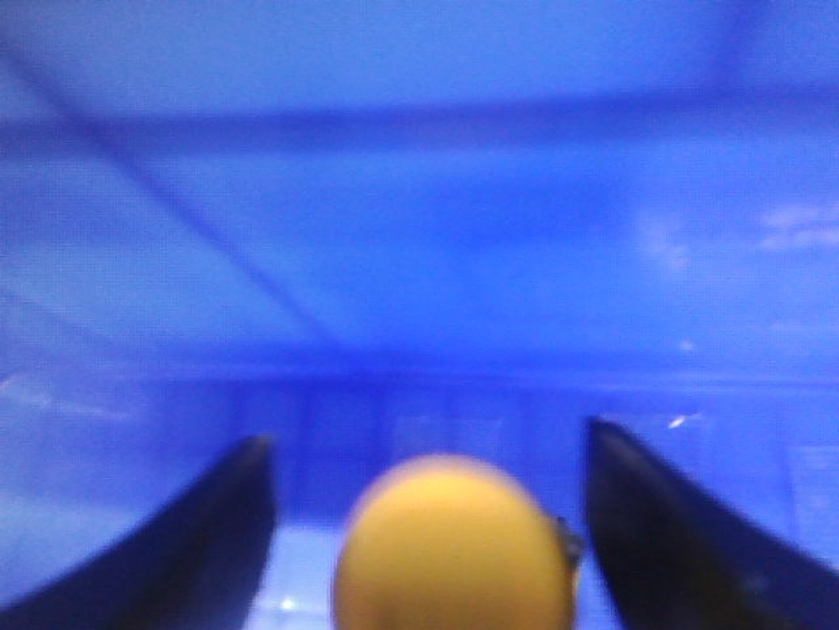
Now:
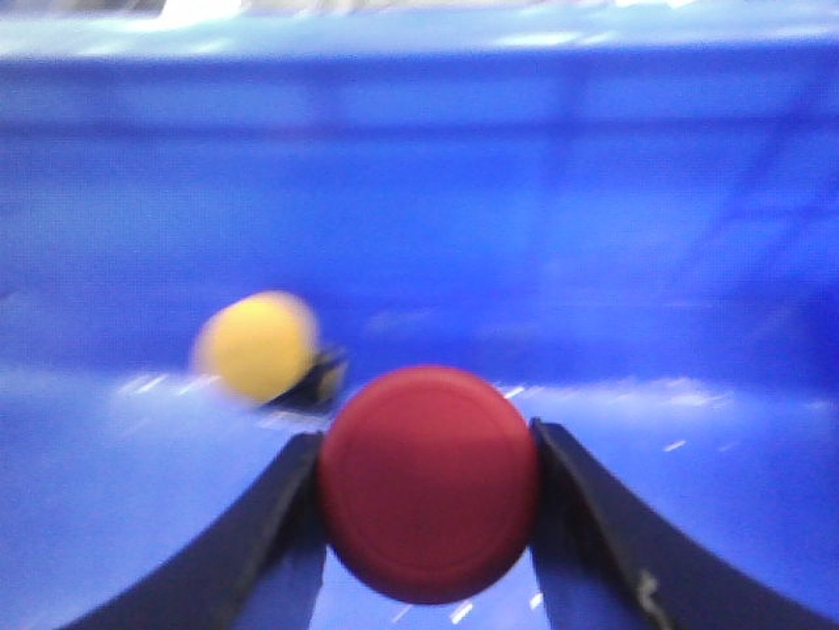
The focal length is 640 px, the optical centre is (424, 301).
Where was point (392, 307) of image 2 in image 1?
[630, 402]
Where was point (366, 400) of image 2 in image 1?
moved
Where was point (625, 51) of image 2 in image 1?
out of view
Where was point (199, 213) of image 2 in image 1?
[301, 274]
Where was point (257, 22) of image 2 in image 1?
out of view
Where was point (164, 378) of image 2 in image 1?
hidden
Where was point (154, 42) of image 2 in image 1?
out of view
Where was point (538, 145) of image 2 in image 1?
out of view
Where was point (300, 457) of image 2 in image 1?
on the gripper
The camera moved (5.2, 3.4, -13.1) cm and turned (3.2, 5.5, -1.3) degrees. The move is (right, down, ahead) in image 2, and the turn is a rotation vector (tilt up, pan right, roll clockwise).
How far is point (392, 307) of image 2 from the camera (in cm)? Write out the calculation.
Match in image 1: (630, 402)
Lens distortion: small
Corrected for the turn = (630, 402) rotated by (-3.2, -5.5, 1.3) degrees = (563, 440)
Shift in x = 563 − 392 = 171 px
Pixels from centre = 563 − 424 = 139 px
Depth = (focal length × move right − pixels from centre × move ahead) / shift = (640 × 5.2 − 139 × (-13.1)) / 171 = (3328 − (-1820.9)) / 171 = 5148.9 / 171 = 30.1 cm
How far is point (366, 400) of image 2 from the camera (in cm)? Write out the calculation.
Match in image 1: it moved, so can't triangulate
Estimated depth ≈ 10.3 cm
